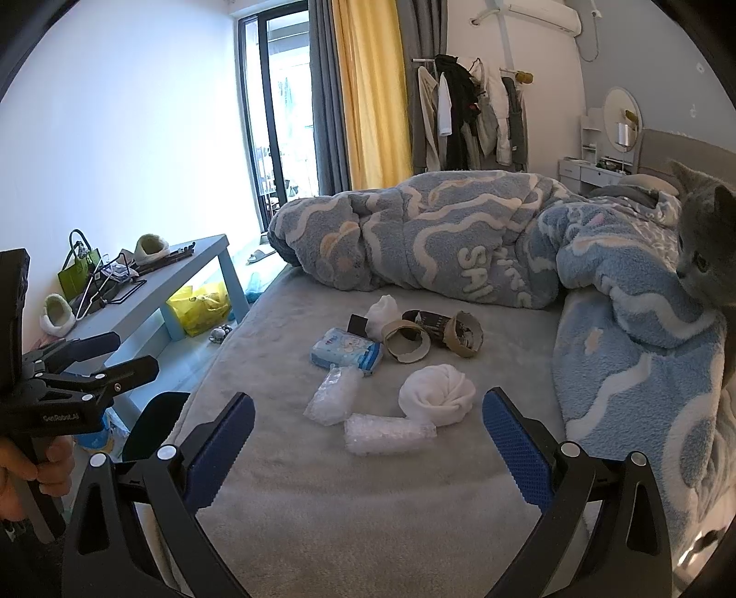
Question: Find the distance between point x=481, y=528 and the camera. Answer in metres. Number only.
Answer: 0.143

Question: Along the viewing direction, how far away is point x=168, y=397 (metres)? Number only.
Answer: 0.501

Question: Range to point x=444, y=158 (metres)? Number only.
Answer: 1.621

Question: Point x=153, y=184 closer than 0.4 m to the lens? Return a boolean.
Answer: false

